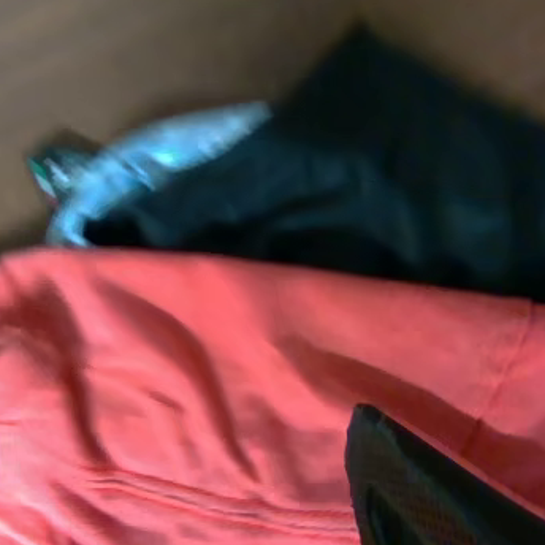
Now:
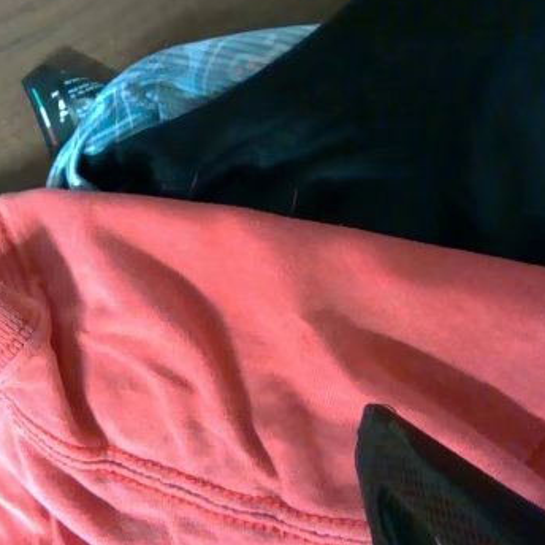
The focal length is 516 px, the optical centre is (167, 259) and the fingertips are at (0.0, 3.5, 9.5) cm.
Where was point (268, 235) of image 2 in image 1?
[239, 276]
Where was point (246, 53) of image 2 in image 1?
[214, 133]
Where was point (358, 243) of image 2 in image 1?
[313, 278]
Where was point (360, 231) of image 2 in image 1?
[314, 268]
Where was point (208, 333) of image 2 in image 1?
[195, 362]
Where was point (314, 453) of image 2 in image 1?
[289, 458]
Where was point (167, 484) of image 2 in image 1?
[166, 495]
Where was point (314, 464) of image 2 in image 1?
[290, 468]
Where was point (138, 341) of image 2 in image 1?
[136, 373]
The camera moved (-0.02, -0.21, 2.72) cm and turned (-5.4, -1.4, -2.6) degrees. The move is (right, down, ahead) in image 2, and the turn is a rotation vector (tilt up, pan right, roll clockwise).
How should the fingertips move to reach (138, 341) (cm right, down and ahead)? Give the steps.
Match in image 1: (136, 373)
Lens distortion: small
Corrected for the turn = (136, 373) rotated by (5.4, 1.4, 2.6) degrees = (145, 322)
Shift in y = 322 - 341 = -19 px
Pixels from centre = 322 - 259 = 63 px
Depth = (focal length × move down - pixels from centre × move ahead) / shift = (516 × (-0.21) - 63 × 2.72) / (-19) = (-108.36 - 171.36) / (-19) = -279.72 / (-19) = 14.7 cm
Right of the camera = (x - centre x) × depth / focal length = (138 - 167) × 14.7 / 516 = -0.8 cm
Down from the camera = (y - centre y) × depth / focal length = (341 - 259) × 14.7 / 516 = 2.3 cm
From the fingertips = (right, down, depth) - fingertips = (-0.8, 2.3, 14.7) - (0.0, 3.5, 9.5) = (-0.8, -1.2, 5.2) cm
Would closing now pinch that exact spot? no
